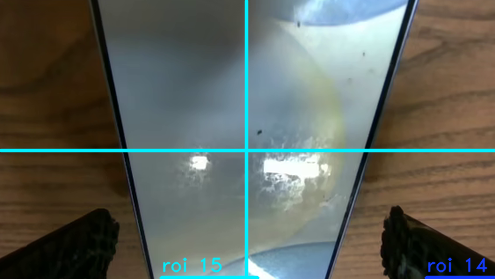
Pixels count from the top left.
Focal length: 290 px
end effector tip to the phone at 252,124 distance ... 3.7 cm.
